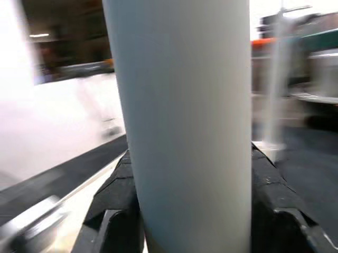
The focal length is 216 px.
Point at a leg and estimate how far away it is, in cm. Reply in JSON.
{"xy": [185, 120], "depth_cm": 5.5}
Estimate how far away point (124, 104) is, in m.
0.061
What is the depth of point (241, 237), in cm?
6.1
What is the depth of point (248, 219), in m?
0.062
